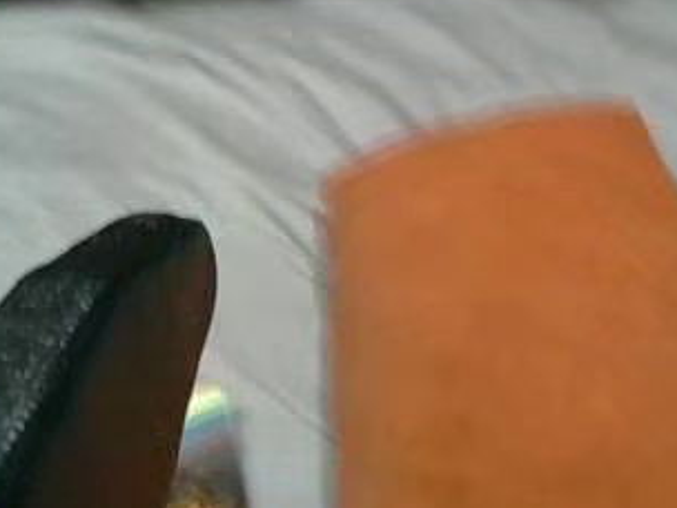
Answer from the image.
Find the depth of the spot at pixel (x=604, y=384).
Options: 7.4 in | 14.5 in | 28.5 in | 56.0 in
14.5 in
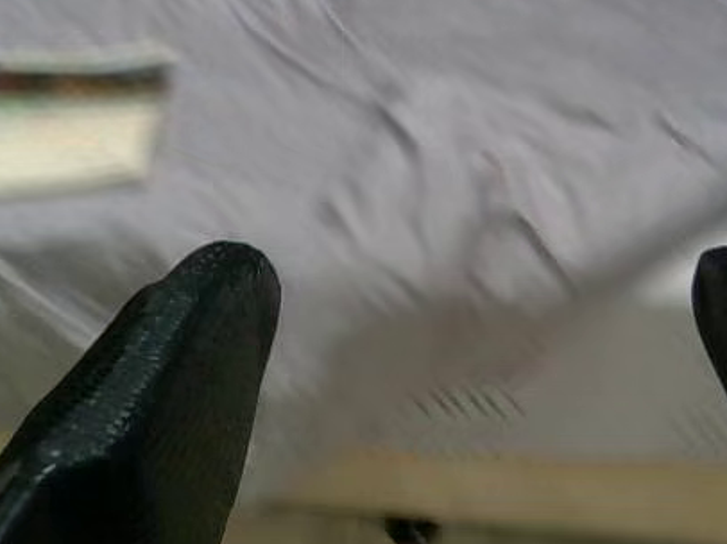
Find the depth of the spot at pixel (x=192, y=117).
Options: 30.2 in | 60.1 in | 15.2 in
30.2 in
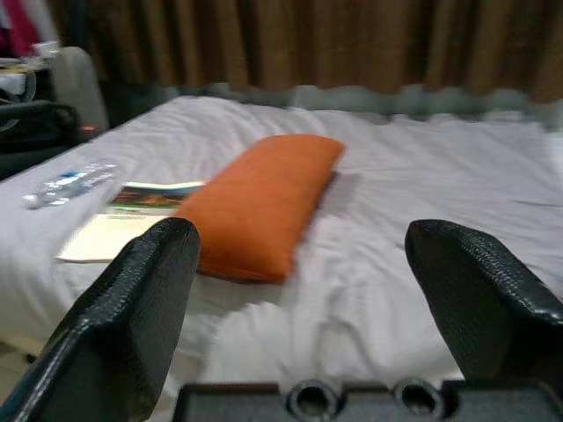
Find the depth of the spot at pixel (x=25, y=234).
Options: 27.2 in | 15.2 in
27.2 in
